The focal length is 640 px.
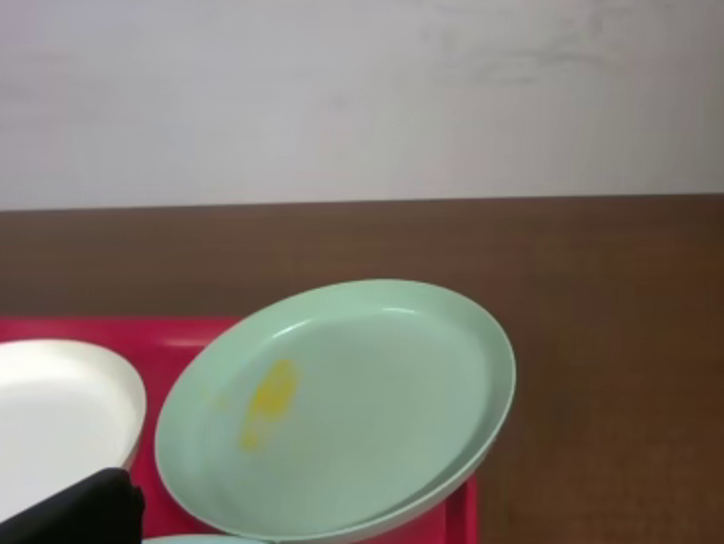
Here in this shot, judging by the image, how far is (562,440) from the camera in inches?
12.96

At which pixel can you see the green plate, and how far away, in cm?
[340,407], 35.3 cm

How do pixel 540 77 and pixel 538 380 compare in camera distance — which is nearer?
pixel 538 380

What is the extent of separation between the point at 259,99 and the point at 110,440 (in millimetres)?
350

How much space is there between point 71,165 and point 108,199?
4.5cm

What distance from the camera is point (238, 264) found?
537 millimetres

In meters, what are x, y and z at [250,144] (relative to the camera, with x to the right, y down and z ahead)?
(-0.103, -0.121, 0.623)

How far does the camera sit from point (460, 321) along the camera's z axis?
1.235 feet

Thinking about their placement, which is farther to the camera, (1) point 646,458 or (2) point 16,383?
(2) point 16,383

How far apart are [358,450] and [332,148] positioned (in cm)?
35.9

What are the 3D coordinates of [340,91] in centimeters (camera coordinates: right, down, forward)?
(-1.7, -16.5, 58.9)

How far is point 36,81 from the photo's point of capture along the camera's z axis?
615 mm

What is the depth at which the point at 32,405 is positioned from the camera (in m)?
0.392

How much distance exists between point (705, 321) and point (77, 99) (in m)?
0.570

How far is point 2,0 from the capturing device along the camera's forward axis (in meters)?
0.583

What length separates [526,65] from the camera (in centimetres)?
56.0

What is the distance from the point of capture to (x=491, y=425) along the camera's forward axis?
1.006 ft

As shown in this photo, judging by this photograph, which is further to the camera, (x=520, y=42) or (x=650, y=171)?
(x=650, y=171)
